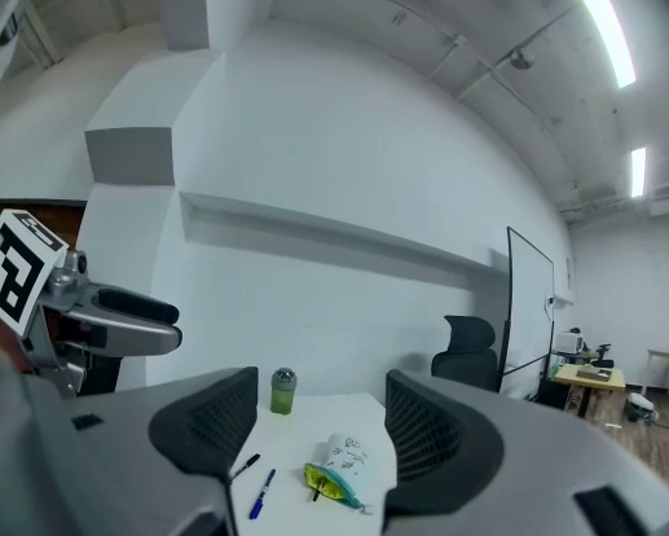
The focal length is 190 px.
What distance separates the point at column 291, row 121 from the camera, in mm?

736mm.

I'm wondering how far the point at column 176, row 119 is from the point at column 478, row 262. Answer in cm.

156.9cm.

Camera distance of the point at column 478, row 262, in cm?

106.2cm.

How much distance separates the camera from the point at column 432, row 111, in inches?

45.1in.

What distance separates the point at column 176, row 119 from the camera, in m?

0.414m.

